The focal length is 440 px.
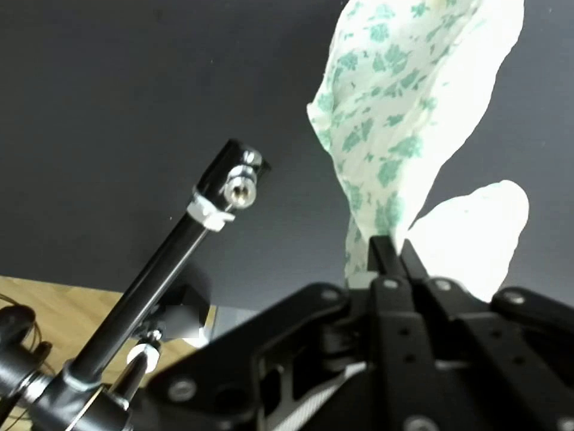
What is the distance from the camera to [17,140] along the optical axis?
0.450m

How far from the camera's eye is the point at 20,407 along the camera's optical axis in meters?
0.318

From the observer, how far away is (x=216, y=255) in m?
0.514

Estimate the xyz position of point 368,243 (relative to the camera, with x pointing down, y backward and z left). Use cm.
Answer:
(1.1, -16.6, -3.1)

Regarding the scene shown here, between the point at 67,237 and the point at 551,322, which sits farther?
the point at 67,237

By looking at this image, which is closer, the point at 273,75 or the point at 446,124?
the point at 446,124

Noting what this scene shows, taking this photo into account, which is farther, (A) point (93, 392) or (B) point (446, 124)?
(A) point (93, 392)

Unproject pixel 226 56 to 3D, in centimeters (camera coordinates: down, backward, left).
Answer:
(-13.7, -38.4, 5.1)

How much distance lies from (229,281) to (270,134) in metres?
0.202

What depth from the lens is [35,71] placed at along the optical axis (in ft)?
1.338

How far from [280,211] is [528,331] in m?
0.371

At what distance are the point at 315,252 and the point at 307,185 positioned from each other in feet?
0.293

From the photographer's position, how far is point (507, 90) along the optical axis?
1.238 ft

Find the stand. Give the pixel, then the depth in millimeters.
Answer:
(149, 293), 288 millimeters

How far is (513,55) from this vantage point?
360 mm

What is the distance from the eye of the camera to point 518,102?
15.07 inches

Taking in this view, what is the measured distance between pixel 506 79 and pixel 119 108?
1.151 ft

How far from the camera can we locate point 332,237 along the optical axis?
0.485 meters

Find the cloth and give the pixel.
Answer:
(388, 108)
